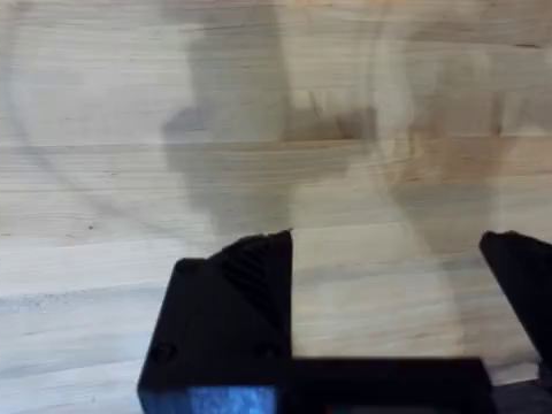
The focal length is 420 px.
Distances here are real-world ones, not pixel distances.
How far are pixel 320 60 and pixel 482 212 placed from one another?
0.258m

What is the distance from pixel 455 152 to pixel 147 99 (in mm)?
310

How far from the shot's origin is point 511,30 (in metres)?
0.402

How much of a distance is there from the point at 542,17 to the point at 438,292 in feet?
1.025

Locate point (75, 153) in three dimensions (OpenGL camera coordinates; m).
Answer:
(-0.170, 0.045, -0.363)

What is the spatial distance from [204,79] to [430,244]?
0.995 ft

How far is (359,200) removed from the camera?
1.425ft

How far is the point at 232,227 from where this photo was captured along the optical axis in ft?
1.365

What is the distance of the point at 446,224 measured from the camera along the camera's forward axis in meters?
0.468

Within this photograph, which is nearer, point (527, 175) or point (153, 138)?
point (153, 138)

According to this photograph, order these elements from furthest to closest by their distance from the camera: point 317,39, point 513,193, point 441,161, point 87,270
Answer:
point 513,193 → point 441,161 → point 87,270 → point 317,39

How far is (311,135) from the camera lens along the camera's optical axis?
1.308 ft

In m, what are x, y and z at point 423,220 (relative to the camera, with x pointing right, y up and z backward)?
(0.164, -0.015, -0.459)

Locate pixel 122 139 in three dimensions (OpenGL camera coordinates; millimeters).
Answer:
(-132, 58, -367)

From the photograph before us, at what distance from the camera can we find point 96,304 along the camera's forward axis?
0.415 m

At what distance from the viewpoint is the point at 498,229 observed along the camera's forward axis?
0.483 m

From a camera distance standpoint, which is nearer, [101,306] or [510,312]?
[101,306]

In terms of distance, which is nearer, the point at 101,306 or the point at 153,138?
the point at 153,138

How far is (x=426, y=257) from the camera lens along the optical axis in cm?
47.7

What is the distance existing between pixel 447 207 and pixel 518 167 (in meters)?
0.092

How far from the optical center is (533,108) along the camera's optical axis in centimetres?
43.7

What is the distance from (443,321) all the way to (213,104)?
1.259 feet

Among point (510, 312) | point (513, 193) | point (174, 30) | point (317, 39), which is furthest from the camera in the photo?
point (510, 312)
